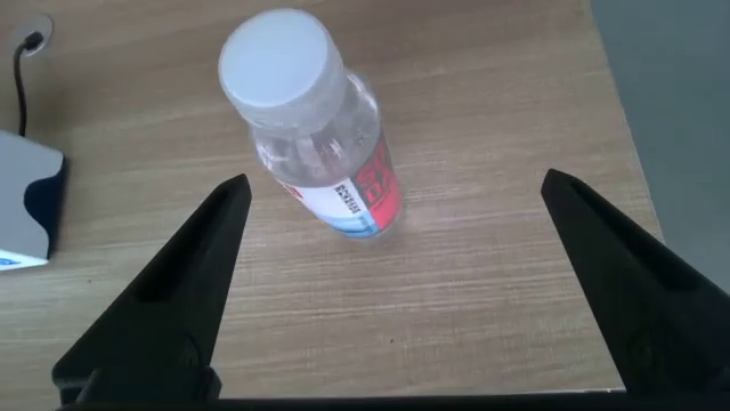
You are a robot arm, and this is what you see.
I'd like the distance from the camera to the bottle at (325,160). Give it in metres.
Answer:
0.15 m.
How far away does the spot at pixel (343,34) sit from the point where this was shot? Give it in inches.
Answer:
14 in.
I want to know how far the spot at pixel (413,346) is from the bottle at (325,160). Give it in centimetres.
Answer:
18 cm.
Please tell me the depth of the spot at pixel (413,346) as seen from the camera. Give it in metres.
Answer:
0.27 m.
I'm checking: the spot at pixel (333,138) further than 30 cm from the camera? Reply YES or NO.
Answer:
NO.
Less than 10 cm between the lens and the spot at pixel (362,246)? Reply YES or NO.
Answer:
NO.
